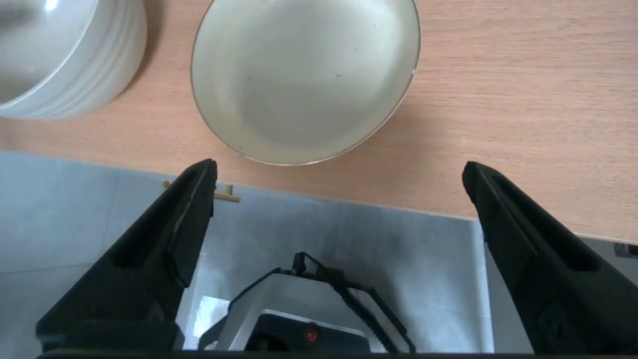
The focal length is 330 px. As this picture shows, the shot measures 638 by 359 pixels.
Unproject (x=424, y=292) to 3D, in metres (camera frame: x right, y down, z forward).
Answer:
(0.282, 0.306, 0.881)

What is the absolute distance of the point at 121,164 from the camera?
255 millimetres

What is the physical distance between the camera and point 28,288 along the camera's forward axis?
0.584 metres

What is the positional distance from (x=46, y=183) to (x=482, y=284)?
0.986 m

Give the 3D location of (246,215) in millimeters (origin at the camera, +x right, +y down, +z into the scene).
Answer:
(-227, 116, 1029)

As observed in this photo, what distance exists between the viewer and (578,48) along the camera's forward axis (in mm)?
195

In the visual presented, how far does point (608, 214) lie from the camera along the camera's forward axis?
0.565ft

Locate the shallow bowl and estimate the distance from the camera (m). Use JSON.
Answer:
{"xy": [303, 75], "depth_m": 0.233}

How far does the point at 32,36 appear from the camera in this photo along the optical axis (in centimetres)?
25.9

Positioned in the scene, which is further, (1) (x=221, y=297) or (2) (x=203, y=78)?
(1) (x=221, y=297)

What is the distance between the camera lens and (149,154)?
0.251 m

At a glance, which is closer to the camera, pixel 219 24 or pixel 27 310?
pixel 219 24

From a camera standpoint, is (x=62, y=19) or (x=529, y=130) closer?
(x=529, y=130)

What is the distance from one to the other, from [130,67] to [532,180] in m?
0.270

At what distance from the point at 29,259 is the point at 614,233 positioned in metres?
0.793

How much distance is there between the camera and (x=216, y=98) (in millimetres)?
229

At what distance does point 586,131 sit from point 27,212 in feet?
2.502

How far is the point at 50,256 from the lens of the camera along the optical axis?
611 millimetres
